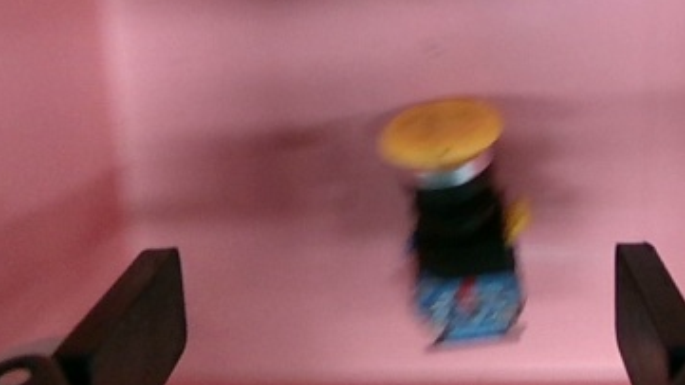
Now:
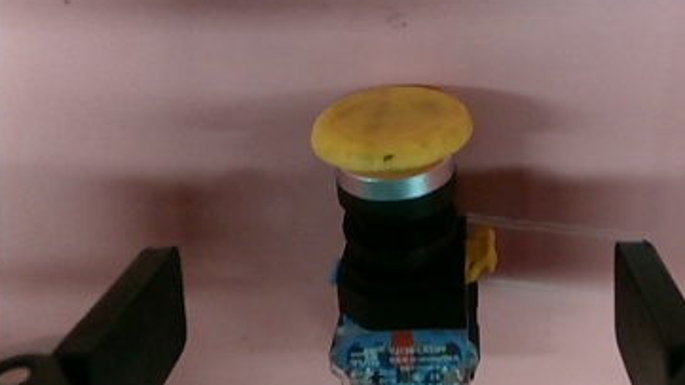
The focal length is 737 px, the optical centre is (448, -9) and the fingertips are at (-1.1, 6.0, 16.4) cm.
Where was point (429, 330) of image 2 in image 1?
[483, 283]
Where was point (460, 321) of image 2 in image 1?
[505, 274]
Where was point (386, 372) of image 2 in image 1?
[455, 312]
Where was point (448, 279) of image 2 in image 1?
[495, 237]
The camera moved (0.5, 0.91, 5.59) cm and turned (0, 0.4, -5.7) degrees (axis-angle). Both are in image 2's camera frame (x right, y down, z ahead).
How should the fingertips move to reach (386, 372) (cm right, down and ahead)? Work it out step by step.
Same point in image 1: (455, 312)
Lens distortion: small
Without the rotation = (455, 312) rotated by (0, -0.4, 5.7) degrees = (418, 311)
Parallax in y = 311 - 372 = -61 px
Pixels from centre = 311 - (-9) = 320 px
Depth = (focal length * move down - pixels from centre * move ahead) / parallax = (737 * 0.91 - 320 * 5.59) / (-61) = (670.67 - 1788.8) / (-61) = -1118.13 / (-61) = 18.3 cm
Right of the camera = (x - centre x) * depth / focal length = (386 - 448) * 18.3 / 737 = -1.5 cm
Down from the camera = (y - centre y) * depth / focal length = (372 - (-9)) * 18.3 / 737 = 9.5 cm
Offset = (right, down, depth) - fingertips = (-1.5, 9.5, 18.3) - (-1.1, 6.0, 16.4) = (-0.4, 3.5, 1.9) cm
Between the fingers? no
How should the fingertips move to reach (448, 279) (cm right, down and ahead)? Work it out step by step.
Same point in image 1: (495, 237)
Lens distortion: small
Without the rotation = (495, 237) rotated by (0, -0.4, 5.7) degrees = (465, 240)
Parallax in y = 240 - 279 = -39 px
Pixels from centre = 240 - (-9) = 249 px
Depth = (focal length * move down - pixels from centre * move ahead) / parallax = (737 * 0.91 - 249 * 5.59) / (-39) = (670.67 - 1391.91) / (-39) = -721.24 / (-39) = 18.5 cm
Right of the camera = (x - centre x) * depth / focal length = (448 - 448) * 18.5 / 737 = 0.0 cm
Down from the camera = (y - centre y) * depth / focal length = (279 - (-9)) * 18.5 / 737 = 7.2 cm
Offset = (right, down, depth) - fingertips = (0.0, 7.2, 18.5) - (-1.1, 6.0, 16.4) = (1.1, 1.2, 2.1) cm
Between the fingers? no
